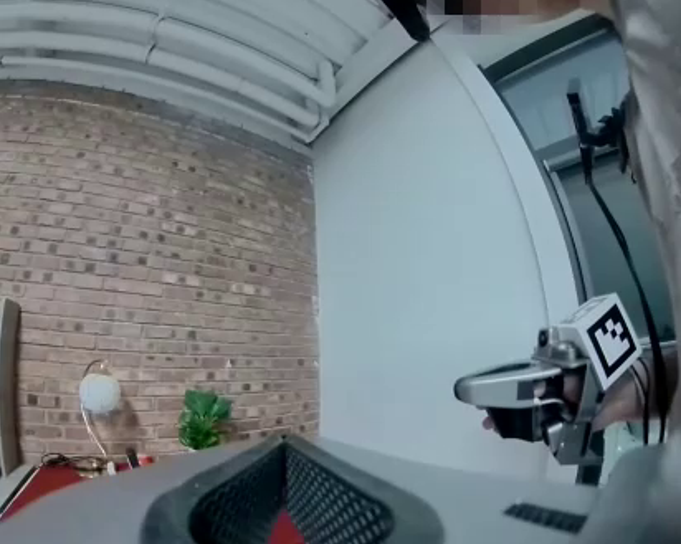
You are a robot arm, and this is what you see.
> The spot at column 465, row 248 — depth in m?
0.991 m
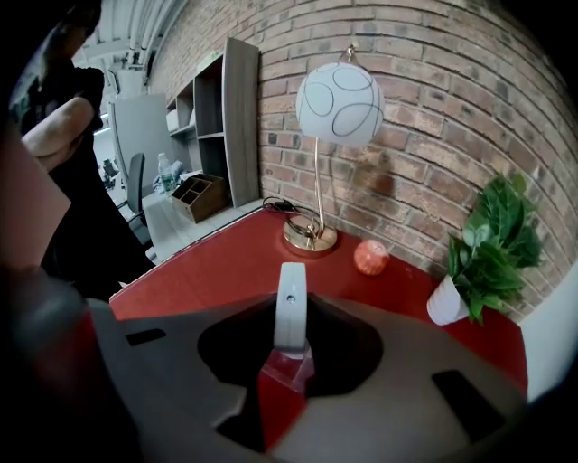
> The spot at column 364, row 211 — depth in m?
0.380 m
